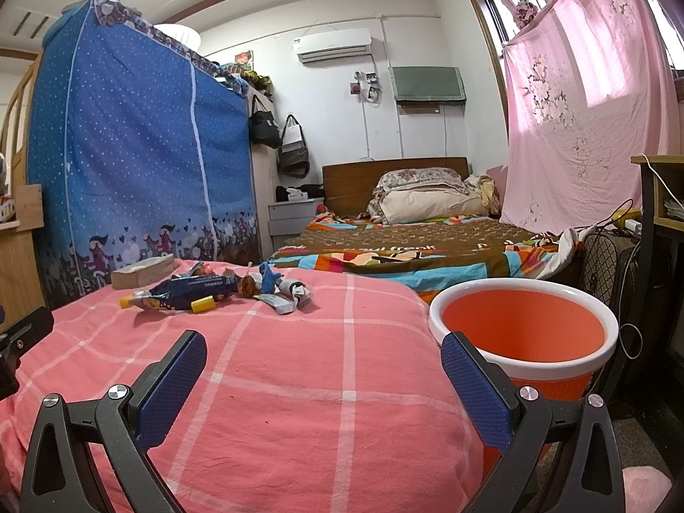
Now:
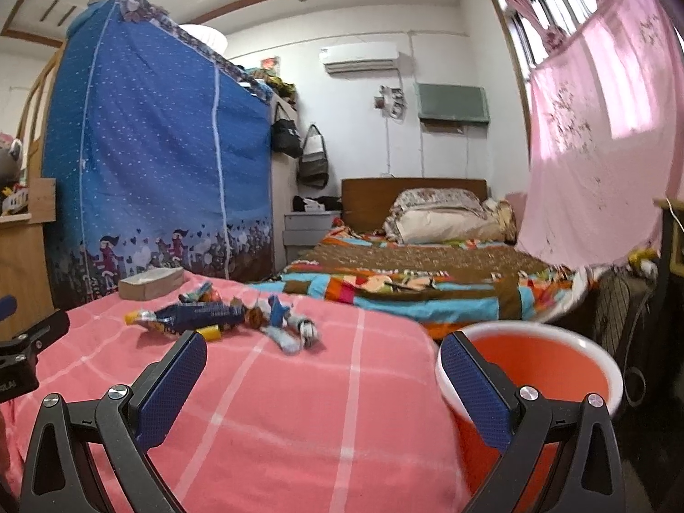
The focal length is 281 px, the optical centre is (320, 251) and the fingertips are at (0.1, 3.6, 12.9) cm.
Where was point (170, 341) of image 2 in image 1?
[166, 318]
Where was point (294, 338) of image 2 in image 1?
[287, 300]
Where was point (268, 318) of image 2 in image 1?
[260, 287]
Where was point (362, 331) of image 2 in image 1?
[353, 290]
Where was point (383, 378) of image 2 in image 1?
[377, 327]
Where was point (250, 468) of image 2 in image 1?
[252, 421]
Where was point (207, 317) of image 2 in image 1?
[201, 288]
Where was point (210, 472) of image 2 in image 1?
[212, 430]
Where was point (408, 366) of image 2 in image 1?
[401, 317]
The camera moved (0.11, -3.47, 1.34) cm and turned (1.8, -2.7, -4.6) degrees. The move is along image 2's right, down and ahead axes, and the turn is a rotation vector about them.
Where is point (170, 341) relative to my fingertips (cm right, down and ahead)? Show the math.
Match in image 1: (166, 318)
Lens distortion: too large to triangulate
Depth by eye ≈ 29.4 cm
Right of the camera ≈ -18.3 cm
Down from the camera ≈ 11.0 cm
Offset = (right, down, depth) − fingertips = (-18.3, 11.0, 29.4) − (0.1, 3.6, 12.9) = (-18.4, 7.4, 16.5) cm
If I closed now, would that point be between the fingertips? no
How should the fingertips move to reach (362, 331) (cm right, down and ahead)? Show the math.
Match in image 1: (353, 290)
Lens distortion: small
With the camera's turn undone = (353, 290) rotated by (-1.8, 2.7, 4.6) degrees = (363, 302)
Parallax in y = 302 − 331 = -29 px
Pixels from centre = 302 − 251 = 51 px
Depth = (focal length × move down − pixels from centre × move ahead) / parallax = (281 × (-3.47) − 51 × 1.34) / (-29) = (-975.07 − 68.34) / (-29) = -1043.41 / (-29) = 36.0 cm
Right of the camera ≈ 5.5 cm
Down from the camera ≈ 10.6 cm
Offset = (right, down, depth) − fingertips = (5.5, 10.6, 36.0) − (0.1, 3.6, 12.9) = (5.4, 7.0, 23.1) cm
If I closed now, would that point be between the fingertips? no
